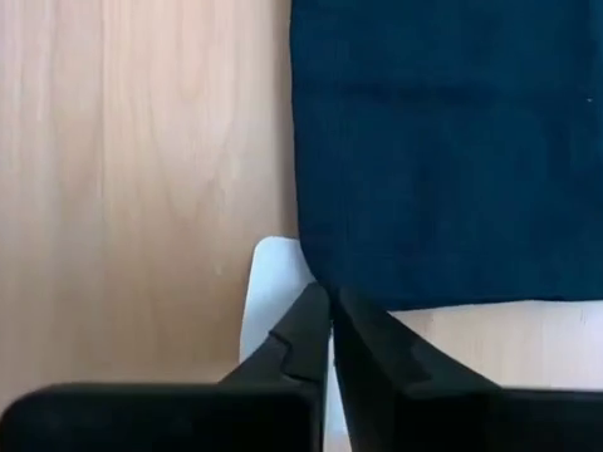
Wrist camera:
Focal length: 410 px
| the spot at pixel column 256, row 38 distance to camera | 112 mm |
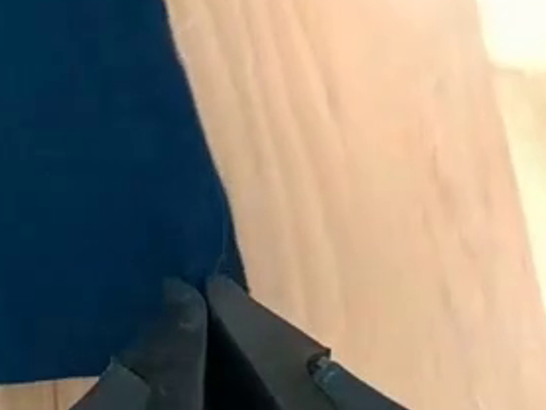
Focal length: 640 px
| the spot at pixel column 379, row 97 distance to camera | 182 mm |
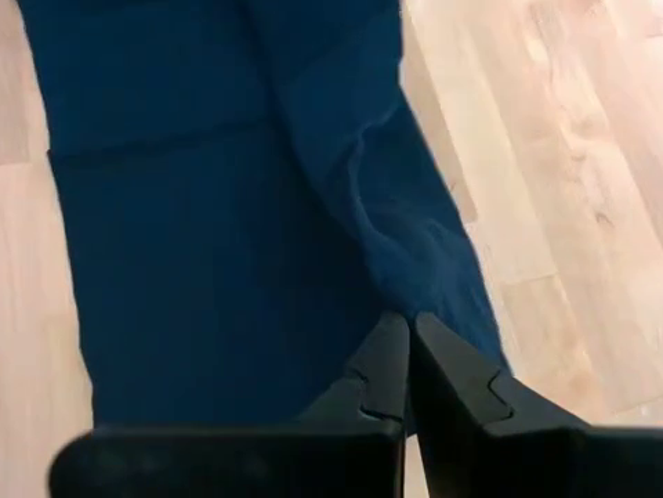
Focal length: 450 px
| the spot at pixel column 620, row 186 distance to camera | 332 mm |
